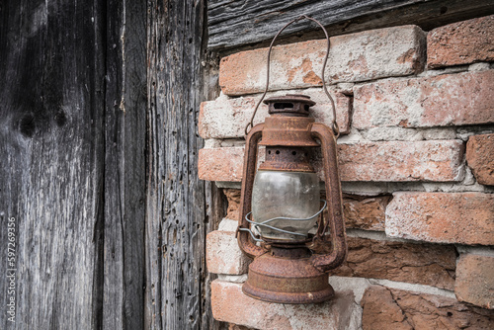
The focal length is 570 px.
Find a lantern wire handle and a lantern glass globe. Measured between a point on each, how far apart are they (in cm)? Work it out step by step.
Lantern wire handle: pixel (322, 76), depth ≈ 71.9 cm
Lantern glass globe: pixel (286, 203), depth ≈ 69.8 cm
Difference in the image plane ≈ 16.5 cm
Depth difference = 71.9 - 69.8 = 2.1 cm
Total distance = √(difference in the image plane² + depth difference²) = √(16.5² + 2.1²) = 16.6 cm
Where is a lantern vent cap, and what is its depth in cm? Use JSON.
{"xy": [289, 105], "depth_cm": 76.9}
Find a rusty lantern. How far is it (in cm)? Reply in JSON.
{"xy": [290, 204], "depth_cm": 69.8}
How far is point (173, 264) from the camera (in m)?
0.941
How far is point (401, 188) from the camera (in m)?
0.717
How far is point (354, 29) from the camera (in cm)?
76.1
